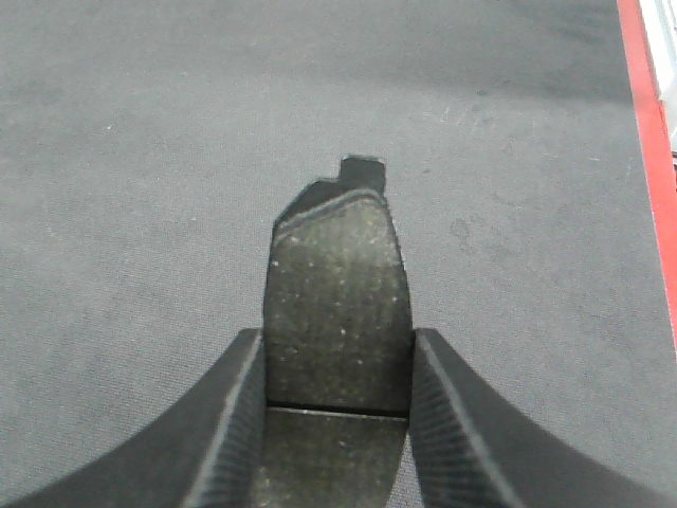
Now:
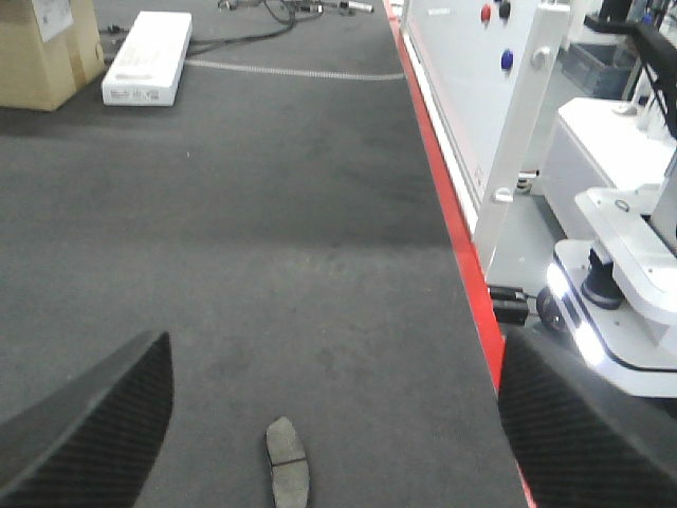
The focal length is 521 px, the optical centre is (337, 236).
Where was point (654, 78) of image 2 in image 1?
out of view
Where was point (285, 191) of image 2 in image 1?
[425, 19]
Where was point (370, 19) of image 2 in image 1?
out of view
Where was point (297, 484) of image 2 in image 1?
hidden
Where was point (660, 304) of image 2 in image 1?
out of view
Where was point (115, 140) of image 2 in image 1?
out of view
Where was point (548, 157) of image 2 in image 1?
out of view
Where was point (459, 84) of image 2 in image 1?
out of view
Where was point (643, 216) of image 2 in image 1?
out of view
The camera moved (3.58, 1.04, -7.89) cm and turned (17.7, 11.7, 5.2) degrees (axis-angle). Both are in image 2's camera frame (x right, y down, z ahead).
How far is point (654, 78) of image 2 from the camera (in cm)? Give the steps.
Match in image 1: out of view, so can't triangulate
Depth by eye ≈ 126.6 cm
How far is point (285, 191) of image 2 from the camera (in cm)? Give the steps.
Match in image 1: (425, 19)
Lens distortion: small
Without the rotation = (425, 19) rotated by (-17.7, -11.7, -5.2) degrees = (303, 191)
Disparity in x = 303 − 285 = 18 px
Pixels from centre = 303 − 337 = -34 px
Depth = (focal length × move right − pixels from centre × move ahead) / disparity = (521 × 3.58 − (-34) × (-7.89)) / 18 = (1865.18 − 268.26) / 18 = 1596.92 / 18 = 88.7 cm
